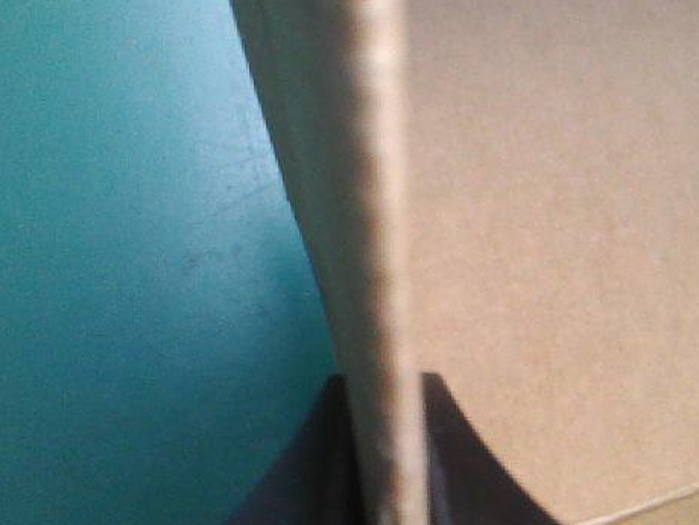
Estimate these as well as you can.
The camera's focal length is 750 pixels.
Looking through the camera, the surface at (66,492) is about 293 mm away.
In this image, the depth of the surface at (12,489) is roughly 291 mm.
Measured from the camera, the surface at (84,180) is 306 mm away.
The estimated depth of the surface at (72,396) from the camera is 297 mm.
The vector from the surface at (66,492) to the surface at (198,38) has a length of 187 mm.
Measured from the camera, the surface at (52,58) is 310 mm away.
